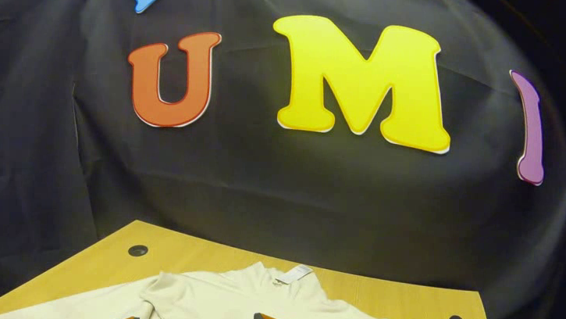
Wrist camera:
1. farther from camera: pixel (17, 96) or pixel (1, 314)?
pixel (17, 96)
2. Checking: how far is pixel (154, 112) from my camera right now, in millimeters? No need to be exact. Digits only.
668
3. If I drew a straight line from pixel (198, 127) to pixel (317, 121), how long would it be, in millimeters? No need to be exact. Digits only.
306
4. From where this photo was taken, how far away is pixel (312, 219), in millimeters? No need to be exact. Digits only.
589
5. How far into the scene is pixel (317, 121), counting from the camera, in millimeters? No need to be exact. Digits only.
557
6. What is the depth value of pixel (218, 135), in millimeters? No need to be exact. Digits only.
625
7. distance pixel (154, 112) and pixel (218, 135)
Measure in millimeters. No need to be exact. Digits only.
232
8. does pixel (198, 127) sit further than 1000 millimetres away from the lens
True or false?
false
